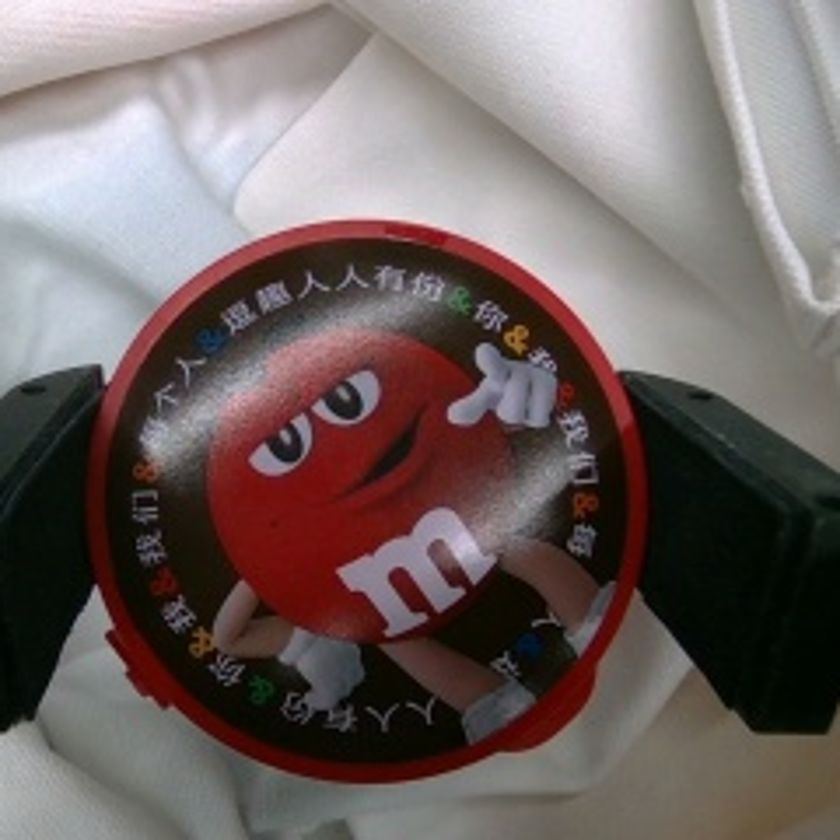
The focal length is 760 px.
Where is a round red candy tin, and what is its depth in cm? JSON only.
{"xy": [365, 498], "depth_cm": 7.6}
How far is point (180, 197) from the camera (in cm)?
17.9
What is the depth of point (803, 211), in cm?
11.6
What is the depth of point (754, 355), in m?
0.161
